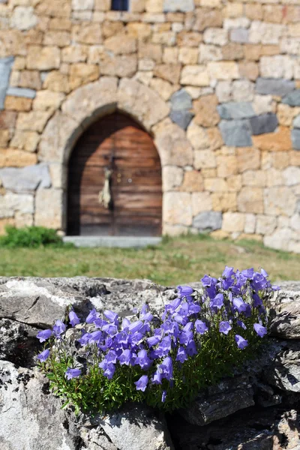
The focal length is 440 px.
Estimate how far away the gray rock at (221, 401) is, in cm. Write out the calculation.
Endpoints: (182, 417), (252, 387)
Physical span ≈ 35.6 cm
Apparent span = √((252 - 182)² + (417 - 387)²) = 76 px
Distance from the camera = focal length × physical span / apparent span = 440 × 35.6 / 76 = 206.1 cm
